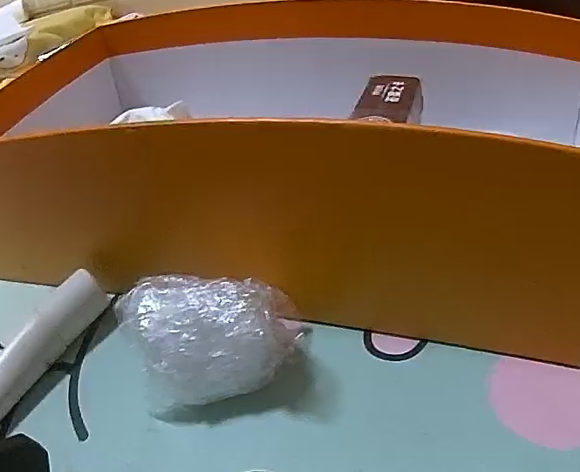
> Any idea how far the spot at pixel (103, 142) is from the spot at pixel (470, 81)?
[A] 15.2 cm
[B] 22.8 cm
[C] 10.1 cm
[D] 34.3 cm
[A]
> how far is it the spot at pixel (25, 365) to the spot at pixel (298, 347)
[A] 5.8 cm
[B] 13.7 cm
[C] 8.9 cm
[C]
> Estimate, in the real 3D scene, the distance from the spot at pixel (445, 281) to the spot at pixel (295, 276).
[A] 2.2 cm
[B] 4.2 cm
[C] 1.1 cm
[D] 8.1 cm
[B]
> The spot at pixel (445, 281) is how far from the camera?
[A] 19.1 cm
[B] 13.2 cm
[B]
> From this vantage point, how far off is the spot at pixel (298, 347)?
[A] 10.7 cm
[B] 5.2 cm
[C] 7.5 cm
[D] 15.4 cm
[D]
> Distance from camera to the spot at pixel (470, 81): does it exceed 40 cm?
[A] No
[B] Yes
[A]
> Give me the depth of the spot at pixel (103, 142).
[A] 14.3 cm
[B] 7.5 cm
[A]
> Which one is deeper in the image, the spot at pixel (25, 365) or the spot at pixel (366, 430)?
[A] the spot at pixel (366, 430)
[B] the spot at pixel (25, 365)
[B]
